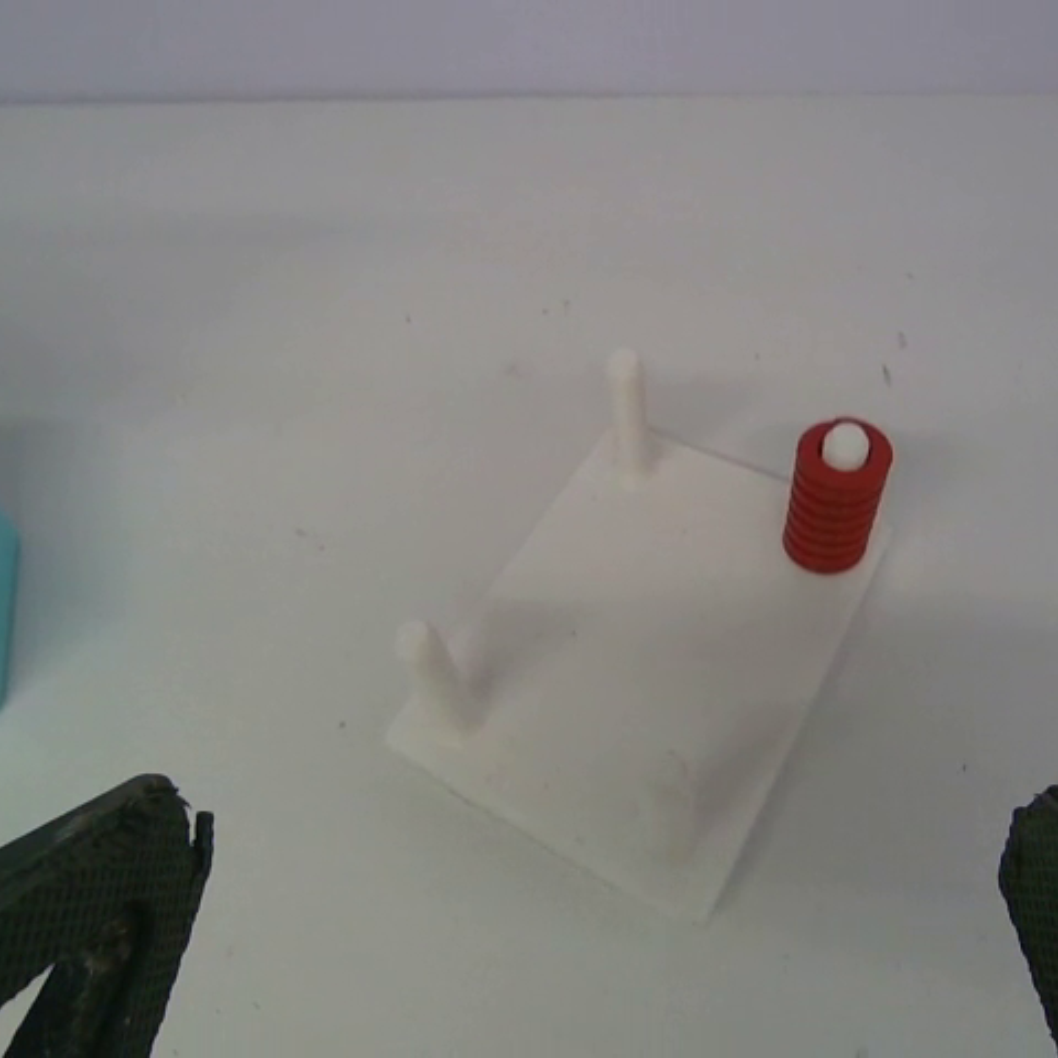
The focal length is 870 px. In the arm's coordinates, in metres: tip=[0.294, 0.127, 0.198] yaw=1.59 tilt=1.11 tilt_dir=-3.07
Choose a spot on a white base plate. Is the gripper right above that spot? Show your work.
White base plate: at (646, 655)
Spot straight below the gripper: (665, 1038)
Offset right in the image ≈ 0.001 m
Offset up in the image ≈ 0.118 m
Image right, in the arm's axes = (cos(yaw), sin(yaw)) = (cos(1.59), sin(1.59)) = (-0.019, 1.000)
Image up, in the arm's axes = (-sin(yaw), cos(yaw)) = (-1.000, -0.019)
Move = offset right × image right + offset up × image up = 0.001 × (-0.019, 1.000) + 0.118 × (-1.000, -0.019) = (-0.118, -0.001) m
Goal = tip + move = (0.294, 0.127) + (-0.118, -0.001) = (0.176, 0.126) m
Length of the move = √((-0.118)² + (-0.001)²) = 0.118 m
Lined up (within 0.02 m)? 0.118 ≥ 0.02, so no
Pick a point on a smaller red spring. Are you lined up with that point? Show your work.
Smaller red spring: at (834, 505)
Spot straight below the gripper: (665, 1038)
Offset right in the image ≈ 0.067 m
Offset up in the image ≈ 0.145 m
Image right, in the arm's axes = (cos(yaw), sin(yaw)) = (cos(1.59), sin(1.59)) = (-0.019, 1.000)
Image up, in the arm's axes = (-sin(yaw), cos(yaw)) = (-1.000, -0.019)
Move = offset right × image right + offset up × image up = 0.067 × (-0.019, 1.000) + 0.145 × (-1.000, -0.019) = (-0.146, 0.064) m
Goal = tip + move = (0.294, 0.127) + (-0.146, 0.064) = (0.148, 0.191) m
Length of the move = √((-0.146)² + 0.064²) = 0.159 m
Lined up (within 0.02 m)? 0.159 ≥ 0.02, so no
